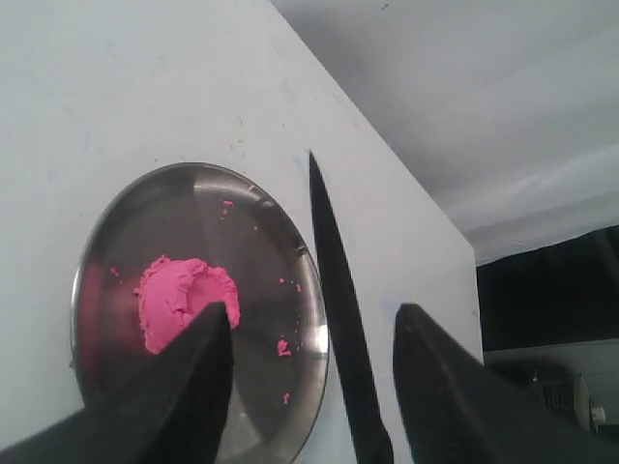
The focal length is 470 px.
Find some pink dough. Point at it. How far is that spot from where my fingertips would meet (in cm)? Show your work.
Where the fingertips would meet: pixel (315, 337), depth ≈ 12.0 cm
Pink dough: pixel (177, 289), depth ≈ 32.3 cm
Ahead = object depth - fingertip depth = 32.3 - 12.0 = 20.3 cm
Right of the fingertips ≈ -9.0 cm
Down from the fingertips ≈ 2.2 cm
Total distance = √(ahead² + right² + down²) = √(20.3² + (-9.0)² + 2.2²) = 22.3 cm
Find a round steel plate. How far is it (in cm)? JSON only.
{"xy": [190, 210], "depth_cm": 39.8}
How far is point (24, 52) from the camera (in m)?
0.326
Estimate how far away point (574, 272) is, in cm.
214.4
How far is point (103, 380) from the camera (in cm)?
29.6
